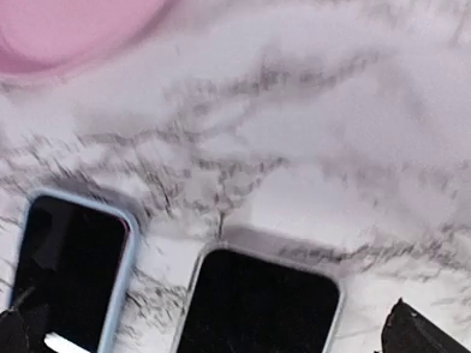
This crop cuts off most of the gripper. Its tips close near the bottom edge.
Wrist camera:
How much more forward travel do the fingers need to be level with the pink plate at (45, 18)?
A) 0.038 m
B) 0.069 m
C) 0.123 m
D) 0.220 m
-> D
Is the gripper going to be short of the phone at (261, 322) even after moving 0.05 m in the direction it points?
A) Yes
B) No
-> A
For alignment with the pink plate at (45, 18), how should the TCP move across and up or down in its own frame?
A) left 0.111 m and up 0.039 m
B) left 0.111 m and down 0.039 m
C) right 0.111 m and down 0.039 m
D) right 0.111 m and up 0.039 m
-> A
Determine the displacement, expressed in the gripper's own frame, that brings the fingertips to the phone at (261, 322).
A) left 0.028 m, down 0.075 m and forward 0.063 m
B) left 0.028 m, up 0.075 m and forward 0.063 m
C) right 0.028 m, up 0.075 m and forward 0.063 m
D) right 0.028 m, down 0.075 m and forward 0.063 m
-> D
